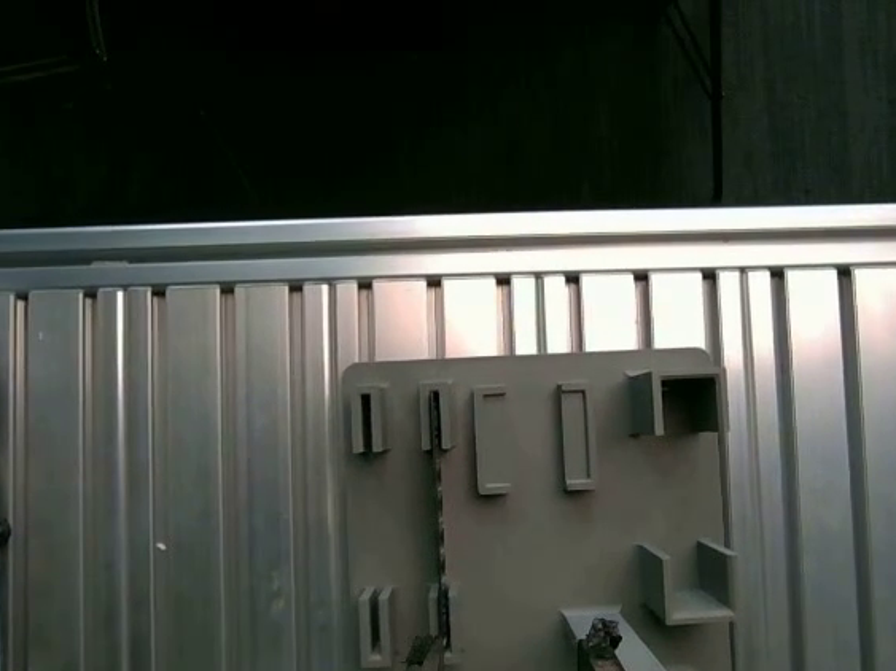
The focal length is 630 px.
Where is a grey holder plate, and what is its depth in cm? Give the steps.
Pixel: (583, 501)
Endpoints: (349, 561), (720, 544)
Apparent size = sqrt((720 - 349)^2 + (561 - 544)^2) = 371 px
Real size: about 20.1 cm
Depth = focal length * real size / apparent size = 630 * 20.1 / 371 = 34.1 cm
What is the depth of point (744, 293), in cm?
36.4
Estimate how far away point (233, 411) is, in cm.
35.7
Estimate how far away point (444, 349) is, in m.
0.36
